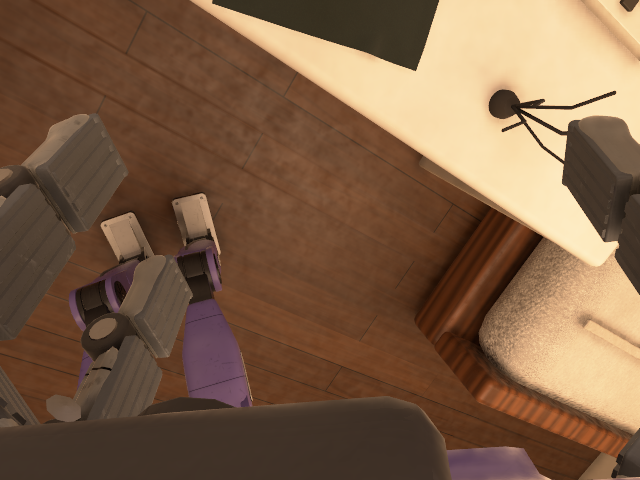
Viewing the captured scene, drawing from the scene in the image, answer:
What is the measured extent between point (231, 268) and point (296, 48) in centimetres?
100.7

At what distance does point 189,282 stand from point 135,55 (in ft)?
2.18

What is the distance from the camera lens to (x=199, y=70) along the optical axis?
133.1cm

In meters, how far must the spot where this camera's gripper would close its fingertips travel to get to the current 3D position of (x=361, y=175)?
1.44

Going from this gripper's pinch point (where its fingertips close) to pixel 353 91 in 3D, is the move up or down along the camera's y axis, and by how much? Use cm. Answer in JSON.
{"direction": "up", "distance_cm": 19.6}

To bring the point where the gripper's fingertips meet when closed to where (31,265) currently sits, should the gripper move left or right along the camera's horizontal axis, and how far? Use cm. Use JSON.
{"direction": "left", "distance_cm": 7.1}

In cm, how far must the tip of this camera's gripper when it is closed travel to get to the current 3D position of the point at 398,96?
62.0

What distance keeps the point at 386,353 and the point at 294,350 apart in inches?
14.37

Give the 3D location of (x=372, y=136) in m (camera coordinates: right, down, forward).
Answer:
(0.162, -0.320, 1.533)

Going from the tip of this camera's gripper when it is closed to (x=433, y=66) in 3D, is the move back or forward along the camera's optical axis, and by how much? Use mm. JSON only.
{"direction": "forward", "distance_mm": 575}

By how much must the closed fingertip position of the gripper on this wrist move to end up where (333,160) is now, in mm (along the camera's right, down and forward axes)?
(34, -228, 1377)

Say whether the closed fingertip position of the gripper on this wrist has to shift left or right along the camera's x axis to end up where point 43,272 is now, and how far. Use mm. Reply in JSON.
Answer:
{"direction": "left", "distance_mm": 70}

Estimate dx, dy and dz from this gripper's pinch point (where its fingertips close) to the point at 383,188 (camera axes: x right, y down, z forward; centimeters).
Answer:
(19.9, -15.1, 145.9)

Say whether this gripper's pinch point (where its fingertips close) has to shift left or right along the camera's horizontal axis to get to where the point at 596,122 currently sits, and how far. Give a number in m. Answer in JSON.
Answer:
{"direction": "right", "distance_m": 0.065}

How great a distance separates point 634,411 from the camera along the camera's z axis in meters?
1.60

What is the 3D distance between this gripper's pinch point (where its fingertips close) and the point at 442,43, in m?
0.65

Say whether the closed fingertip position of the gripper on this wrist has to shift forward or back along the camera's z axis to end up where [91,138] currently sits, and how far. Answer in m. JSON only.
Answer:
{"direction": "back", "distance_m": 0.018}

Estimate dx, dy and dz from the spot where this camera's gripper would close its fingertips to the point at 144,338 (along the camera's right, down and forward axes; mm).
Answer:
(-64, 48, 5)

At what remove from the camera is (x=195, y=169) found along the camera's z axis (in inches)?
56.26

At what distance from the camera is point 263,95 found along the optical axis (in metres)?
1.40
